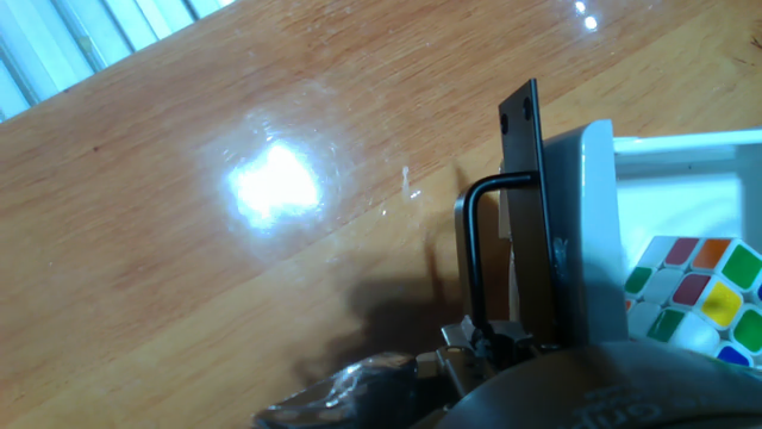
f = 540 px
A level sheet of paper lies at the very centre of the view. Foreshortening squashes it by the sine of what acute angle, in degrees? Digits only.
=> 84
